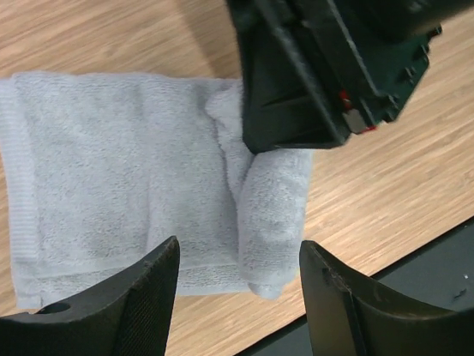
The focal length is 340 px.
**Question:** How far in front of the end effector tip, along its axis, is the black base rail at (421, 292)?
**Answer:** 32 mm

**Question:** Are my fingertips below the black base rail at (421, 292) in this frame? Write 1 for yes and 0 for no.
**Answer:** 0

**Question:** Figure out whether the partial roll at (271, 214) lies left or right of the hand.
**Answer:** right

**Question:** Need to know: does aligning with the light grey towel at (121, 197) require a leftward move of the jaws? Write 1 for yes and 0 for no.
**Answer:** 1

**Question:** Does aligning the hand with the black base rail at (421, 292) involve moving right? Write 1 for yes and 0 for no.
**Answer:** 1

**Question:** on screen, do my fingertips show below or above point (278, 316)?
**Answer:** above

